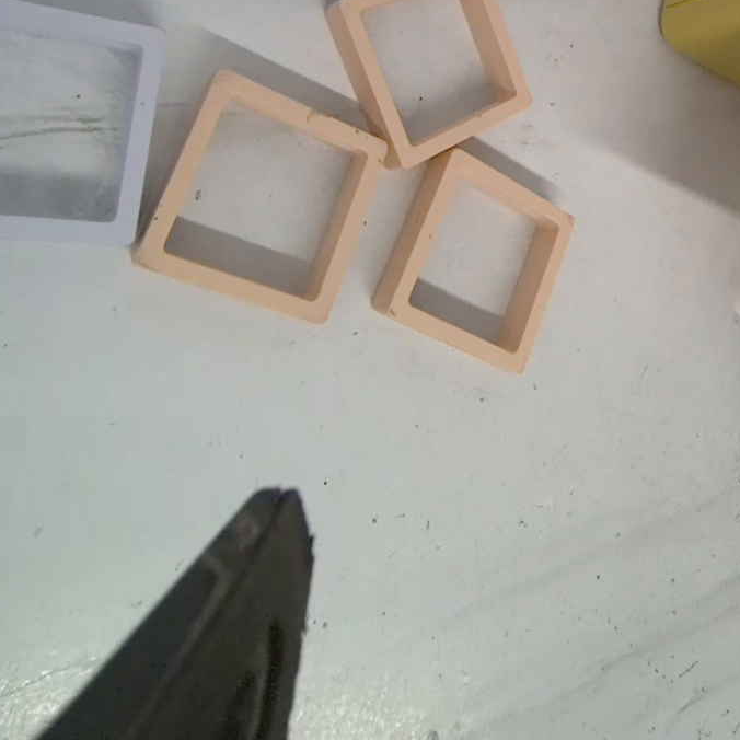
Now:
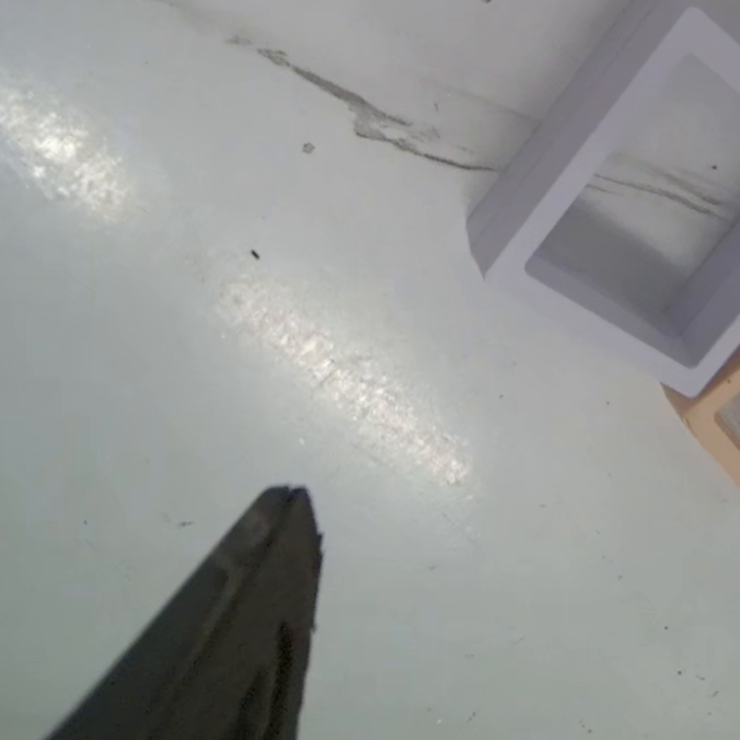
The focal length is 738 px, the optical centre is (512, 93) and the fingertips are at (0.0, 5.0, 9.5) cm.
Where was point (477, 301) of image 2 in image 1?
out of view
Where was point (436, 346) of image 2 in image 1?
out of view
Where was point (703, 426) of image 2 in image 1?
[161, 261]
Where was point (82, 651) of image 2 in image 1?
out of view
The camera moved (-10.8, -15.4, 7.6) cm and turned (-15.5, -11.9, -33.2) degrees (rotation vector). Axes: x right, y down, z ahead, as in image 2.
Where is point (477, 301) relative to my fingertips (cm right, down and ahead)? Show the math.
Same point in image 1: out of view, so can't triangulate
Depth ≈ 18.2 cm
Right of the camera ≈ -0.9 cm
Down from the camera ≈ 4.8 cm
Offset = (right, down, depth) − fingertips = (-0.9, 4.8, 18.2) − (0.0, 5.0, 9.5) = (-0.9, -0.2, 8.7) cm
Between the fingers? no
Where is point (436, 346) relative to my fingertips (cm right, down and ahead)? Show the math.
Same point in image 1: out of view, so can't triangulate
Depth ≈ 18.3 cm
Right of the camera ≈ -1.9 cm
Down from the camera ≈ 5.9 cm
Offset = (right, down, depth) − fingertips = (-1.9, 5.9, 18.3) − (0.0, 5.0, 9.5) = (-1.9, 0.9, 8.8) cm
Between the fingers? no
